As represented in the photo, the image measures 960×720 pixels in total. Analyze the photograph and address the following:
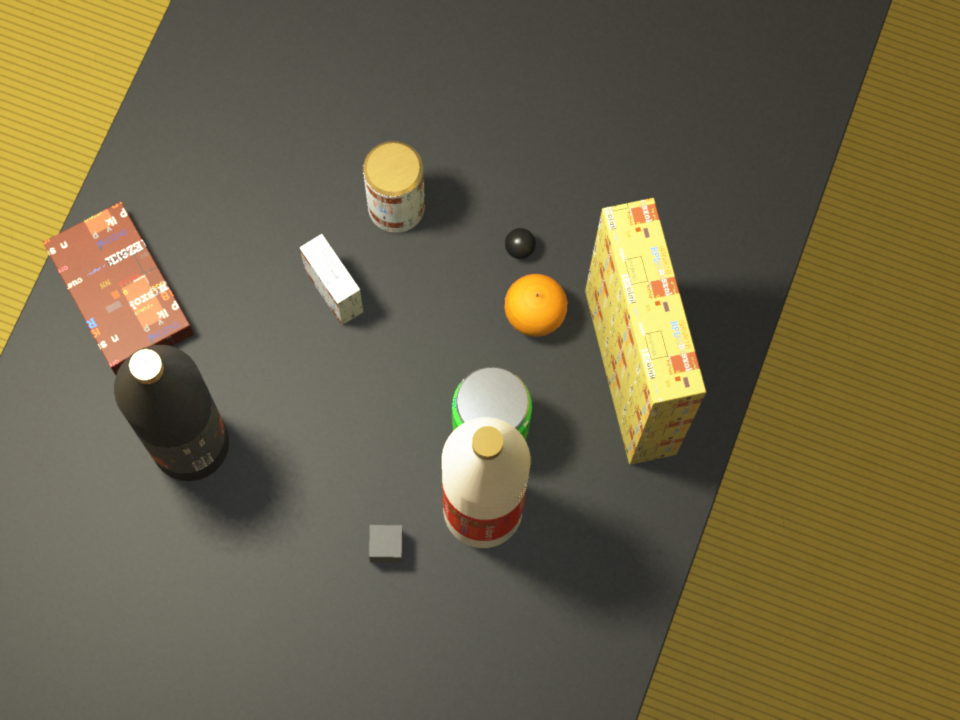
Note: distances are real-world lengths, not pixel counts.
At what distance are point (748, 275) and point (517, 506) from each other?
43.5 centimetres

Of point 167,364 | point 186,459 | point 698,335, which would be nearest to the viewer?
point 167,364

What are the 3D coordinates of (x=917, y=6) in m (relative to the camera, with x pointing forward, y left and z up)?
(3.189, -0.756, 0.611)

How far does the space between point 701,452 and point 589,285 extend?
226 millimetres

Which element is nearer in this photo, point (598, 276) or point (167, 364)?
point (167, 364)

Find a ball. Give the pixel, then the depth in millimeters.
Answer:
(520, 243), 2107 millimeters

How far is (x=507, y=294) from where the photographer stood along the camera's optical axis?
6.827 feet

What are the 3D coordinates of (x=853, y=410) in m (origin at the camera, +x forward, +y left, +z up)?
(2.981, -0.603, -0.082)

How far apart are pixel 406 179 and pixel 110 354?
38.5 cm

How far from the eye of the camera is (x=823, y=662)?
2864mm

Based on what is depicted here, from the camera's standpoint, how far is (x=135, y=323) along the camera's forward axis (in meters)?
2.072

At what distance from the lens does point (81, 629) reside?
6.595 ft

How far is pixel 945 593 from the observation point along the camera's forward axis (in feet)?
9.506

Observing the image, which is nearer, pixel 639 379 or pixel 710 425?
pixel 639 379

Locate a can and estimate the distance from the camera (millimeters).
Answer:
(394,186), 2032 millimeters

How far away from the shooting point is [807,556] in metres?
2.911

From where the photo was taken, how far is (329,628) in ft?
6.607

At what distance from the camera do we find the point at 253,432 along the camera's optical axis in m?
2.076

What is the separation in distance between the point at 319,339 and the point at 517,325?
22.9 cm
